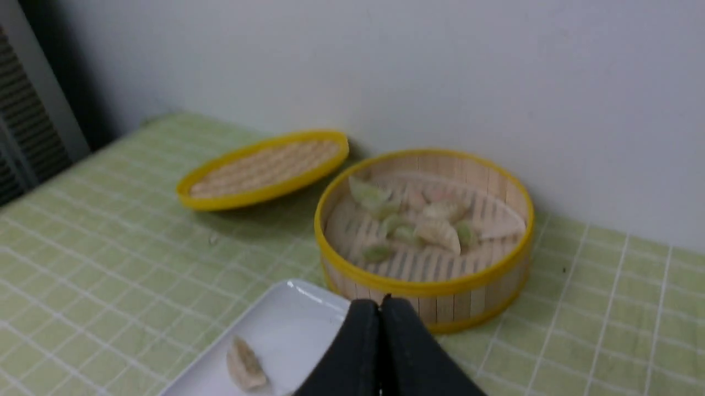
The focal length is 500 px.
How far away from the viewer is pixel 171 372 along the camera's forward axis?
0.543 meters

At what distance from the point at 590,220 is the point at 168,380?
0.540m

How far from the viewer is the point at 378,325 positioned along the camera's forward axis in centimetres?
10.0

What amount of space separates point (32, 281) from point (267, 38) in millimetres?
484

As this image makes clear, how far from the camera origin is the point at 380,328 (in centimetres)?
9.9

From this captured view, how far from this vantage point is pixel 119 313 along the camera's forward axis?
621mm

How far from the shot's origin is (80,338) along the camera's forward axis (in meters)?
0.595

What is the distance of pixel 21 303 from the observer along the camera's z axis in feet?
2.121

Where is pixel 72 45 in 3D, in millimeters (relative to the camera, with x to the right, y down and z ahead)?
(-648, -360, 1120)

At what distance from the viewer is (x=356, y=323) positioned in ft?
0.330

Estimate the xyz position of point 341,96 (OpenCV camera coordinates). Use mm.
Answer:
(-34, -170, 768)

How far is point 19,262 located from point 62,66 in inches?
26.64

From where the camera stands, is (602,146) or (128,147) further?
(128,147)

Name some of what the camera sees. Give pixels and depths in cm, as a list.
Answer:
- plate (286, 319): 57.0 cm
- basket (424, 286): 49.7 cm

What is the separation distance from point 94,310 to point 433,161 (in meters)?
0.481

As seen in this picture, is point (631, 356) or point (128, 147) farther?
point (128, 147)

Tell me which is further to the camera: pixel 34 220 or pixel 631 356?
pixel 34 220

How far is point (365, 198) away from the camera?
25.75 inches
